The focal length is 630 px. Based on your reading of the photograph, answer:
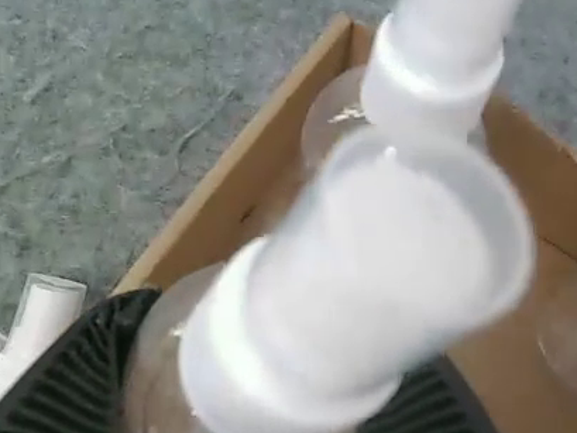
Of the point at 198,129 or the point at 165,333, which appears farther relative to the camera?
the point at 198,129

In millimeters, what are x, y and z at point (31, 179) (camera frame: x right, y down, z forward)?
(-104, -15, 256)

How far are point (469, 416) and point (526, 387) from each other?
0.176 meters

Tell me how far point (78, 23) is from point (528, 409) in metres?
0.250

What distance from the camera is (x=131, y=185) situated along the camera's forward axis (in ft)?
0.846

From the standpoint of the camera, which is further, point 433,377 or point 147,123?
point 147,123

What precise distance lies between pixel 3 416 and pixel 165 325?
0.031 m

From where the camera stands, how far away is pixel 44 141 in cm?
26.1

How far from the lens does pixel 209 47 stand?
0.288 m

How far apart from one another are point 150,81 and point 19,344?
0.400 ft

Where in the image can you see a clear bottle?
(349, 263)

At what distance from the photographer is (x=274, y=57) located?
0.292 metres

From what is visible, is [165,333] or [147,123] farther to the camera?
[147,123]

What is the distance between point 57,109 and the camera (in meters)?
0.267

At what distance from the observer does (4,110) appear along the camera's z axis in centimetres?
26.5

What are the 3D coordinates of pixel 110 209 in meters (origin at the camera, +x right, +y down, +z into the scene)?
(-0.071, -0.003, 0.254)

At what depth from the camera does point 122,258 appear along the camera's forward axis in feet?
0.818

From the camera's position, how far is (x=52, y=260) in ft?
0.810
